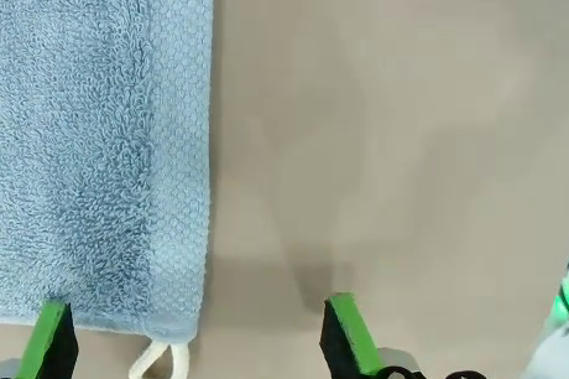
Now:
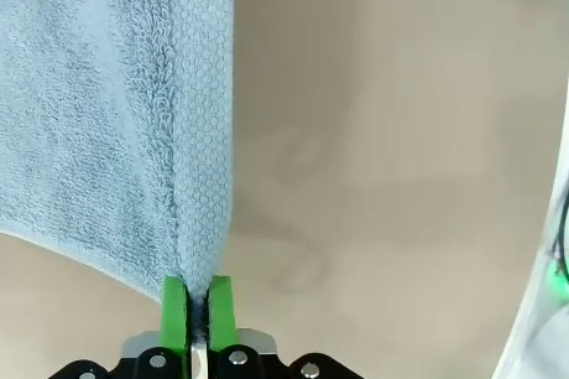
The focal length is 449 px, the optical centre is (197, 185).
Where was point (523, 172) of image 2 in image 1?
[547, 218]
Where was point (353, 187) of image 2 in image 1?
[337, 257]
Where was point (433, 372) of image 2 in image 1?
out of view
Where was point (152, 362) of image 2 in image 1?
on the gripper
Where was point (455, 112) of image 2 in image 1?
[472, 151]
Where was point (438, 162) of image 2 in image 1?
[448, 217]
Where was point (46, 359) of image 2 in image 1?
out of view
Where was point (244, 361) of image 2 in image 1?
on the gripper
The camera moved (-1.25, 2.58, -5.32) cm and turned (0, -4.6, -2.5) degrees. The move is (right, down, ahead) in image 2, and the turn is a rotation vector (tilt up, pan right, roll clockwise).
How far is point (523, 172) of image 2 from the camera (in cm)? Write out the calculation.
In image 1: (547, 218)
Lens distortion: too large to triangulate
Depth by eye ≈ 18.1 cm
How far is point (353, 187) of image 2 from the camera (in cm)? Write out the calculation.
In image 1: (337, 257)
Lens distortion: too large to triangulate
Depth by eye ≈ 19.5 cm
